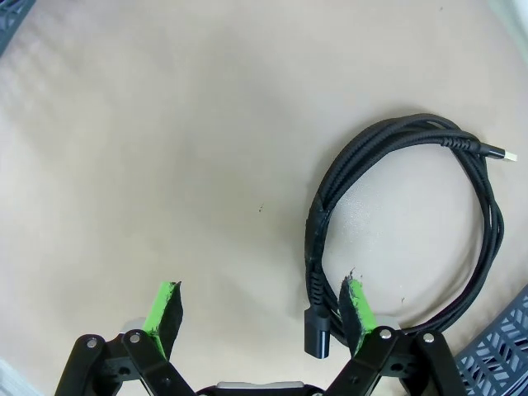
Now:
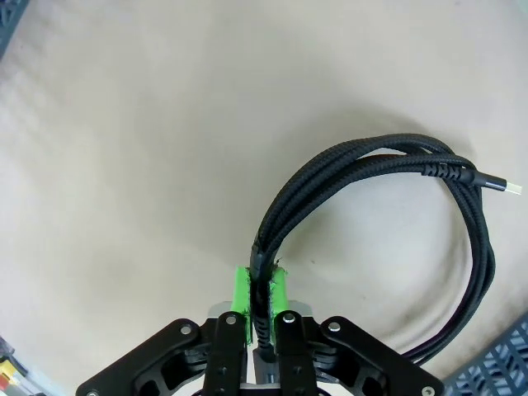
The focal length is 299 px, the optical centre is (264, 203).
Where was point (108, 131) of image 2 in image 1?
[124, 99]
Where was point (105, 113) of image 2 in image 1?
[123, 81]
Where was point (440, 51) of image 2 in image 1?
[433, 47]
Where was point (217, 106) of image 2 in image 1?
[236, 80]
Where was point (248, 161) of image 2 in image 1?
[262, 133]
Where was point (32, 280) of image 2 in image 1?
[18, 262]
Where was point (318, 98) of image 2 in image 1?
[328, 79]
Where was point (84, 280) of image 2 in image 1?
[76, 260]
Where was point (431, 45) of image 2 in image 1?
[424, 42]
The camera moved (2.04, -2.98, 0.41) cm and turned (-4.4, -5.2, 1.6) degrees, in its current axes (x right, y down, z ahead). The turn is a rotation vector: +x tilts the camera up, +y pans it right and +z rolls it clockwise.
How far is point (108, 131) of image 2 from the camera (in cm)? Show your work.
In image 1: (124, 99)
Lens distortion: too large to triangulate
Estimated depth ≈ 15.4 cm
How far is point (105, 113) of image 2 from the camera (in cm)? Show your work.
In image 1: (123, 81)
Lens distortion: too large to triangulate
Estimated depth ≈ 15.0 cm
